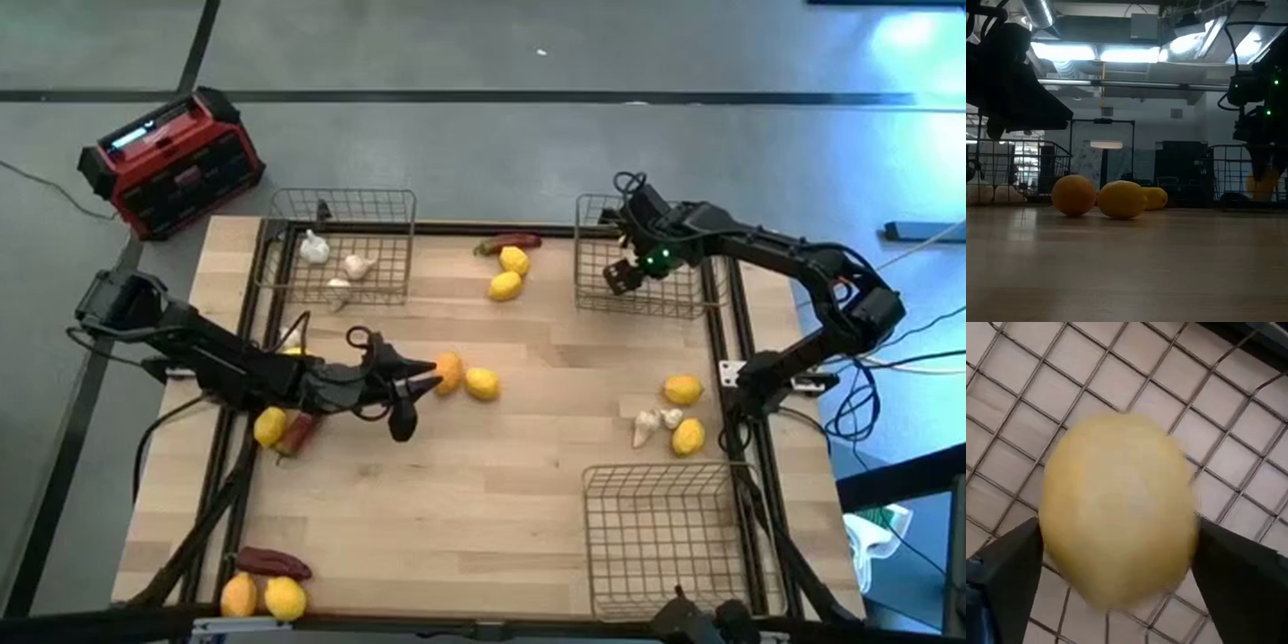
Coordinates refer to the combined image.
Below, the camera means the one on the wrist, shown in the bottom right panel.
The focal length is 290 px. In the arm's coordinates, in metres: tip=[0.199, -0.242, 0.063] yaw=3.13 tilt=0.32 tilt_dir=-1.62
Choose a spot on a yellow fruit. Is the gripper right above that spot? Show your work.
Yellow fruit: at (1116, 505)
Spot straight below the gripper: (1113, 531)
Error right in the picture ≈ -0.001 m
Error up in the picture ≈ 0.013 m
Picture right, in the arm's axes = (cos(yaw), sin(yaw)) = (cos(3.13), sin(3.13)) = (-1.000, 0.012)
Picture up, in the arm's axes = (-sin(yaw), cos(yaw)) = (-0.012, -1.000)
Move = error right × picture right + error up × picture up = -0.001 × (-1.000, 0.012) + 0.013 × (-0.012, -1.000) = (0.001, -0.013) m
Goal = tip + move = (0.199, -0.242) + (0.001, -0.013) = (0.200, -0.255) m
Distance to move = √(0.001² + (-0.013)²) = 0.013 m
Lined up (within 0.02 m)? 0.013 < 0.02, so yes
